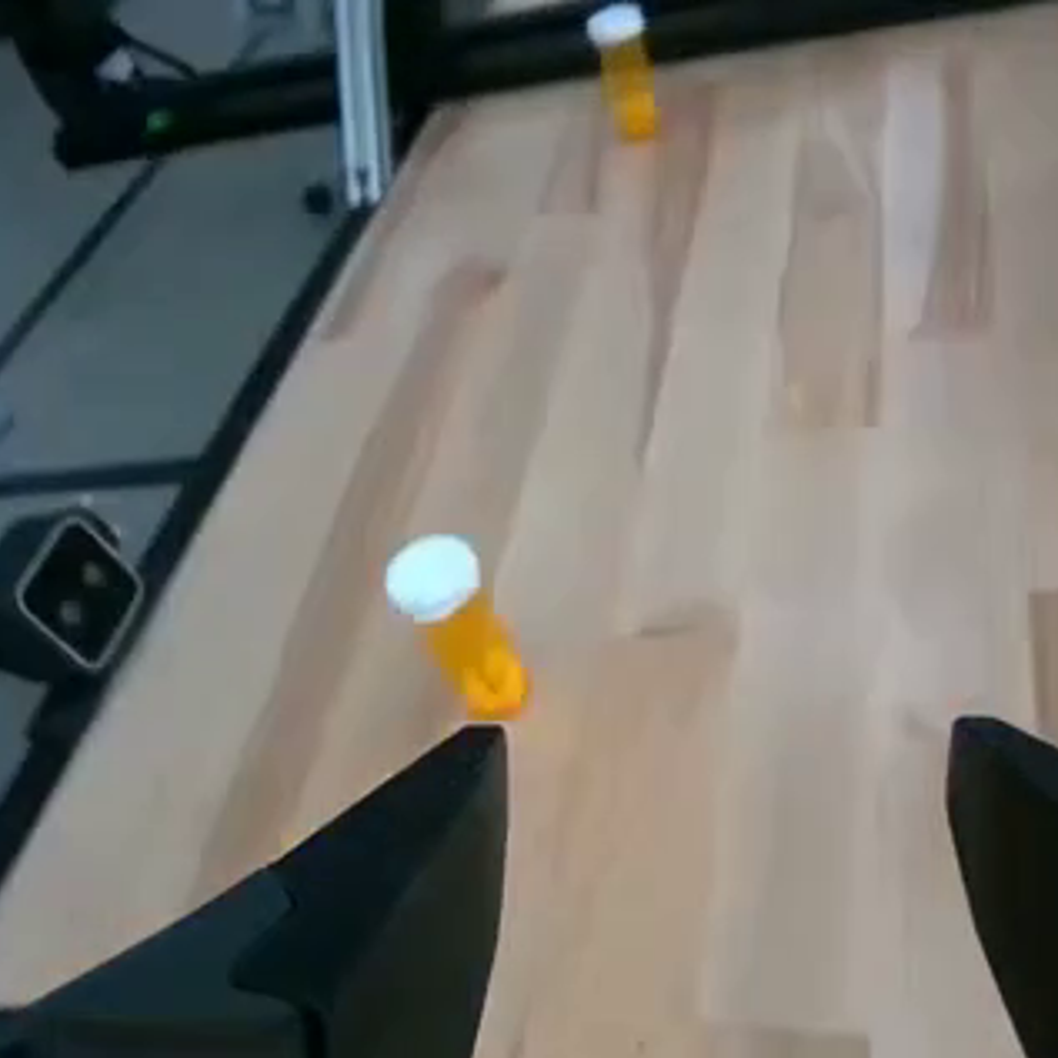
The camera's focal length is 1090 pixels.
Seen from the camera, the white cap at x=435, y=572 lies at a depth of 11.9 in.
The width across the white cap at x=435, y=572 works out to 1.0 in.
